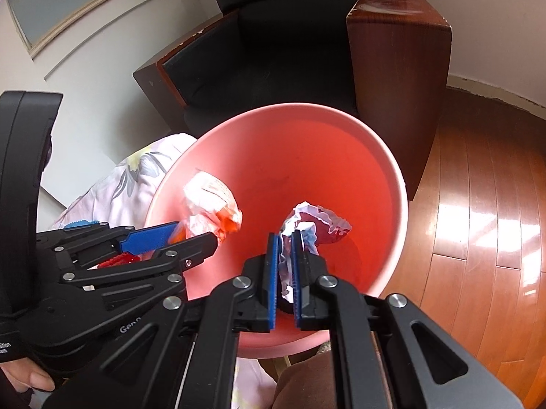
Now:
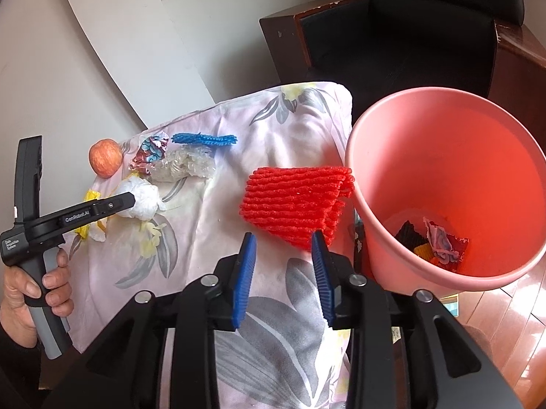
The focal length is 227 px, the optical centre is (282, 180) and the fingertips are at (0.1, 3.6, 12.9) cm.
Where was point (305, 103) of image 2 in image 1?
[141, 172]
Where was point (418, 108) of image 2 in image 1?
[230, 143]
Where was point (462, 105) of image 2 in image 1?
[279, 120]
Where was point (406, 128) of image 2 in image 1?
[228, 165]
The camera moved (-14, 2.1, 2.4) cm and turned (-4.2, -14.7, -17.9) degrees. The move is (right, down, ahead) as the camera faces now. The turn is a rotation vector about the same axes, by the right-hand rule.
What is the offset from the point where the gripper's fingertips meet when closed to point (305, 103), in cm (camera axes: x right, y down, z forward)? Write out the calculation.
Match in image 1: (141, 172)
Lens distortion: too large to triangulate
Depth by eye ≈ 29.1 cm
Right of the camera ≈ 3.1 cm
Down from the camera ≈ -10.4 cm
Offset = (right, down, depth) - fingertips = (3.1, -10.4, 29.1) - (0.1, 3.6, 12.9) = (3.0, -14.0, 16.2) cm
Between the fingers? no
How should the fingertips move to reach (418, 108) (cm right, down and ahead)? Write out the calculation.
Match in image 1: (230, 143)
Lens distortion: too large to triangulate
Depth by eye ≈ 22.4 cm
Right of the camera ≈ 16.2 cm
Down from the camera ≈ -8.6 cm
Offset = (right, down, depth) - fingertips = (16.2, -8.6, 22.4) - (0.1, 3.6, 12.9) = (16.1, -12.2, 9.5) cm
Between the fingers? no
